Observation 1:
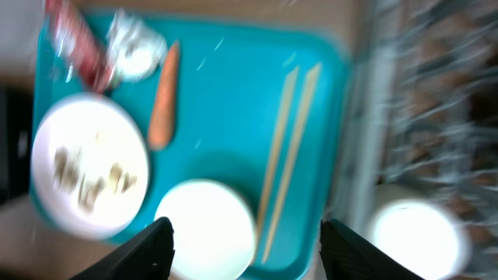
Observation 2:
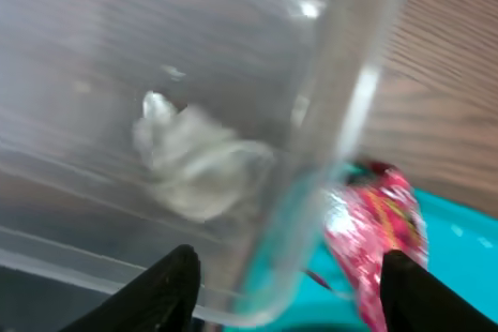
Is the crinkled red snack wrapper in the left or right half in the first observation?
left
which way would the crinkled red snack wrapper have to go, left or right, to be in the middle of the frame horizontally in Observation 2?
left
